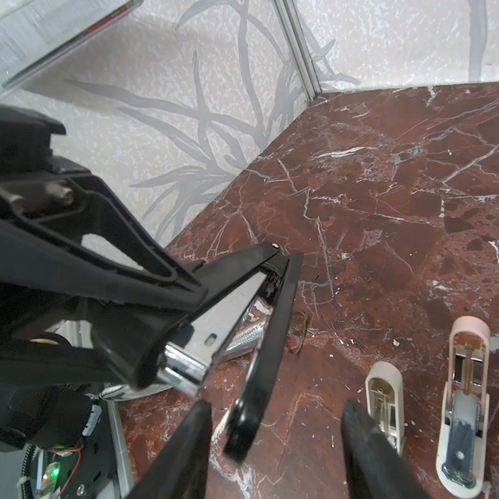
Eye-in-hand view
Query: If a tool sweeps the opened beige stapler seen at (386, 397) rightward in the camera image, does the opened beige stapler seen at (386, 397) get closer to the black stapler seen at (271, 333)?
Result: no
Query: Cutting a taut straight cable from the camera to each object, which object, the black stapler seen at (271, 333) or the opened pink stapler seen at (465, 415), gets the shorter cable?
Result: the black stapler
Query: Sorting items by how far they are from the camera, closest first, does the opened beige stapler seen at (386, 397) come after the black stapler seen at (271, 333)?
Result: yes
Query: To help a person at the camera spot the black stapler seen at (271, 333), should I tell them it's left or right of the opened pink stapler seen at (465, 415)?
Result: left
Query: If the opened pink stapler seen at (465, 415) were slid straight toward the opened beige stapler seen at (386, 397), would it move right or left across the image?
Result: left
